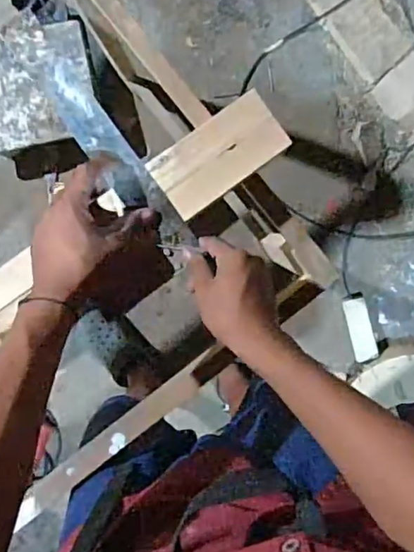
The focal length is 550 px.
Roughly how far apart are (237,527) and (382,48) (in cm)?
129.2

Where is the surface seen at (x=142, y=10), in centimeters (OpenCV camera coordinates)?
(-16.1, -67.4, 139.9)

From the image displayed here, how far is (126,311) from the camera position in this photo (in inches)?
55.02

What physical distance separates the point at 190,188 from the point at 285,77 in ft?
2.956

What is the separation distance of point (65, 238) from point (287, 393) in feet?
0.788

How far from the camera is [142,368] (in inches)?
52.28

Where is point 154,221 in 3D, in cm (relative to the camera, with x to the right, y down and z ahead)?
(-5.4, -5.6, 57.1)

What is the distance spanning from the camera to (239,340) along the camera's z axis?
49.2 centimetres

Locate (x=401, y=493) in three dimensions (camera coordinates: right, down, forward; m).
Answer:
(0.140, 0.156, 0.390)

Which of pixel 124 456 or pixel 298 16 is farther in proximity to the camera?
pixel 298 16

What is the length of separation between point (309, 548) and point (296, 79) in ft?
4.051

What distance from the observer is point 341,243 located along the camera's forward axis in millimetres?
1407

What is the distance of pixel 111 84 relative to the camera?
1377 mm

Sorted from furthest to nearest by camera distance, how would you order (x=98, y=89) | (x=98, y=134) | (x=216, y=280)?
(x=98, y=89) → (x=98, y=134) → (x=216, y=280)

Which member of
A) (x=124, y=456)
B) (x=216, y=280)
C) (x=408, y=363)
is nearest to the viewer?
(x=216, y=280)

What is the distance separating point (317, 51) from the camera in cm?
136.3

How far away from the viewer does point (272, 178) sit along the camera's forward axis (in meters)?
1.404

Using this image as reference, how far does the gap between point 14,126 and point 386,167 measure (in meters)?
0.905

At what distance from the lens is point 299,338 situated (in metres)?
1.457

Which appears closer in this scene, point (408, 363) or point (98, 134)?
point (98, 134)

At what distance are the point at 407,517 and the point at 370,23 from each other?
1.305 meters

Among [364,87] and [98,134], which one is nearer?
[98,134]

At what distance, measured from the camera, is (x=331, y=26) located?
1.367 metres
